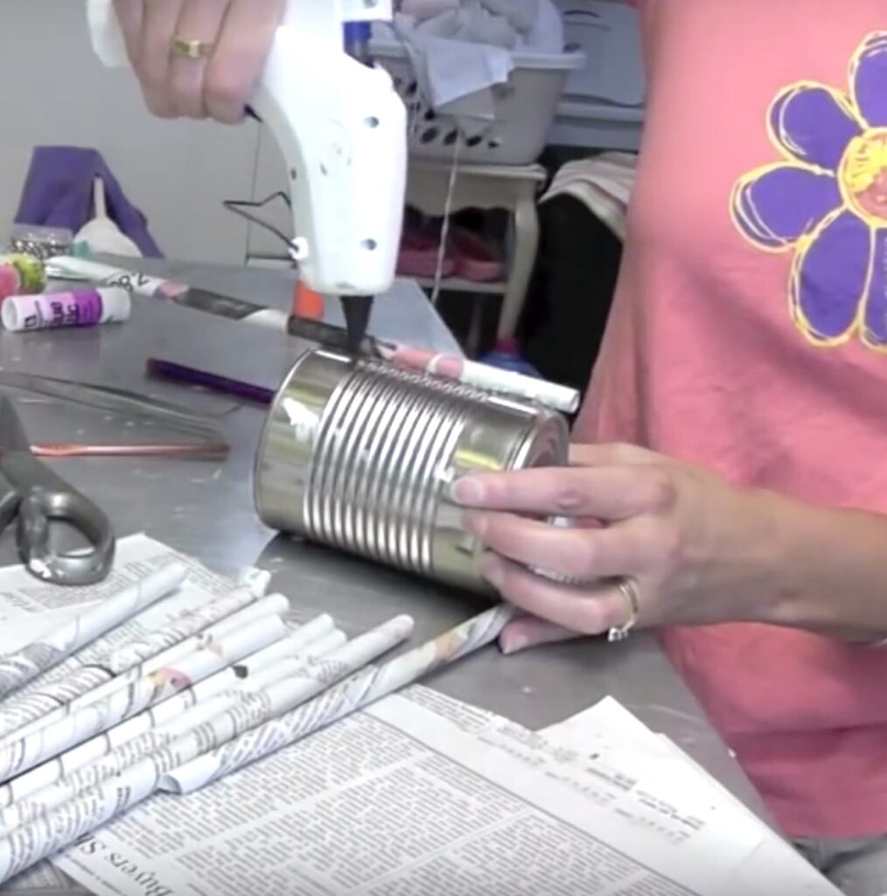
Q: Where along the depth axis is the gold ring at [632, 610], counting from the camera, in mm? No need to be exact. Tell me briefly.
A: Somewhere near 748 mm.
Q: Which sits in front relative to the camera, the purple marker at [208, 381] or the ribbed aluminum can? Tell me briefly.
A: The ribbed aluminum can, I think.
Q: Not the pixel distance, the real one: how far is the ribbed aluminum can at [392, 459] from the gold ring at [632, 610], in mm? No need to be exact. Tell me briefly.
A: About 100 mm.
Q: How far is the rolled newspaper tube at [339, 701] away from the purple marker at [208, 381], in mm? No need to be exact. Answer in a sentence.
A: That's roughly 306 mm.
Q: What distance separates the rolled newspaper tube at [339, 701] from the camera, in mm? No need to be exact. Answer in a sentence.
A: The rolled newspaper tube at [339, 701] sits about 699 mm away.
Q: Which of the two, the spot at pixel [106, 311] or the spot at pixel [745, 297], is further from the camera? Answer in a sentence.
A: The spot at pixel [106, 311] is further away.
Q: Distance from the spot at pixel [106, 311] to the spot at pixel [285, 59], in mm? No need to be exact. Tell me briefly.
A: ~301 mm
